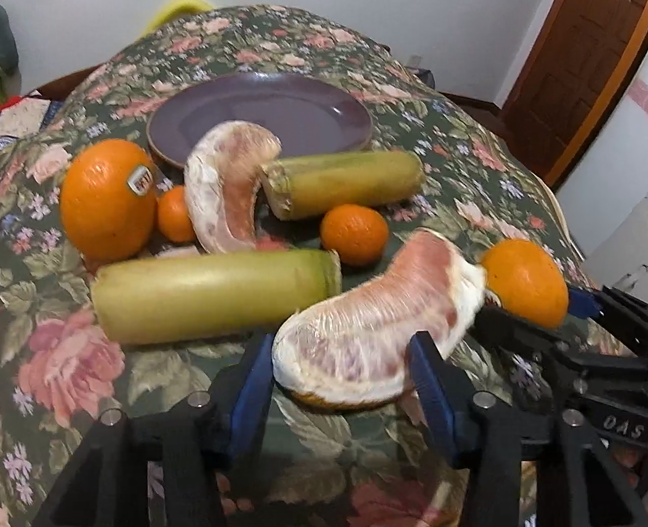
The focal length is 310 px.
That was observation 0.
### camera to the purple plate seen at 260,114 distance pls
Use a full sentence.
The camera sees the purple plate seen at 260,114 at a depth of 261 millimeters.

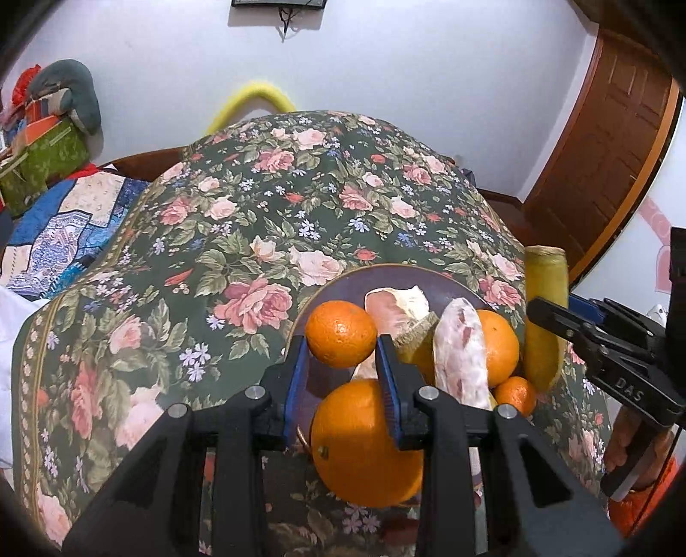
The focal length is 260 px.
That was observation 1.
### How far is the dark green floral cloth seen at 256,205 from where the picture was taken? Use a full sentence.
Measured from the camera, the dark green floral cloth seen at 256,205 is 293 millimeters away.

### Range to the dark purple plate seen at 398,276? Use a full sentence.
The depth of the dark purple plate seen at 398,276 is 227 millimeters.

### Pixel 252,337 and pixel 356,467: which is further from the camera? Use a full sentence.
Of the pair pixel 252,337 and pixel 356,467, the one farther out is pixel 252,337.

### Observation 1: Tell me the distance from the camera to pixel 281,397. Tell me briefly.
Pixel 281,397 has a depth from the camera of 76 millimeters.

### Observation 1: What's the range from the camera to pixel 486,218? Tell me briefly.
The distance between the lens and pixel 486,218 is 419 millimeters.

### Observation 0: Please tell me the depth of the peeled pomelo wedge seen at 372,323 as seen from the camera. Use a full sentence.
The distance from the camera to the peeled pomelo wedge seen at 372,323 comes out to 116 millimeters.

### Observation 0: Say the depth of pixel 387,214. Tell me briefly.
The picture puts pixel 387,214 at a depth of 208 millimeters.

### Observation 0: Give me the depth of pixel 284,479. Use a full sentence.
Seen from the camera, pixel 284,479 lies at a depth of 95 millimeters.

